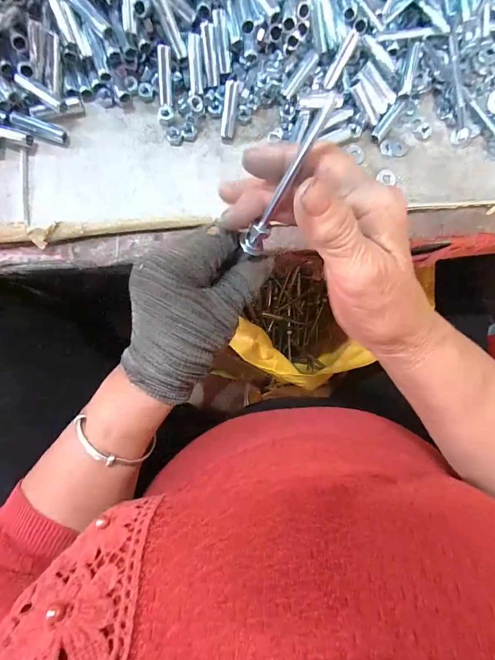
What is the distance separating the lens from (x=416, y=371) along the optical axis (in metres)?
0.22

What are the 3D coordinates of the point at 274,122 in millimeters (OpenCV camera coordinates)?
(25, -191, 318)

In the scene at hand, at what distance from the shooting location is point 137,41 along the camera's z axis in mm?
280

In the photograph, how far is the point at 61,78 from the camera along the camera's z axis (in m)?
0.29

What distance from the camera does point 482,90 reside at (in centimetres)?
31.9

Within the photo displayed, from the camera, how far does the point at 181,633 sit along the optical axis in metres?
0.15

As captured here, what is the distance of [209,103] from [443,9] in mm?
208

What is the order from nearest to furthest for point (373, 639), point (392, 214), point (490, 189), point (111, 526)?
point (373, 639)
point (392, 214)
point (111, 526)
point (490, 189)

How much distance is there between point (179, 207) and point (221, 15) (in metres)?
0.15

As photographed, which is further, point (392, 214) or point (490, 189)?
point (490, 189)

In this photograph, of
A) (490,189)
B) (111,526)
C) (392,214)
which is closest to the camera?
(392,214)

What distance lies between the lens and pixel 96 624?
15.5 cm

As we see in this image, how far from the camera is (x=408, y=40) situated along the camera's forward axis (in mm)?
308

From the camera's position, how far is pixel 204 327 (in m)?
0.22

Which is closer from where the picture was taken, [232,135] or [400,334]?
[400,334]

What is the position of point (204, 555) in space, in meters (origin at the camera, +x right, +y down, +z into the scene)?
(-0.023, 0.119, 0.182)

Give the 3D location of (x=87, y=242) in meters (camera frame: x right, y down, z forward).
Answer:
(-0.139, -0.076, 0.300)

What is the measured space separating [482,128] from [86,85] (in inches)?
14.38

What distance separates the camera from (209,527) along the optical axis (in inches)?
7.76

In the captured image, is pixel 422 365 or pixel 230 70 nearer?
pixel 422 365

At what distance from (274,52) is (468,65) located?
0.596ft

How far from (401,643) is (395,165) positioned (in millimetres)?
346

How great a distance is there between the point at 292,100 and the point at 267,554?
346 mm
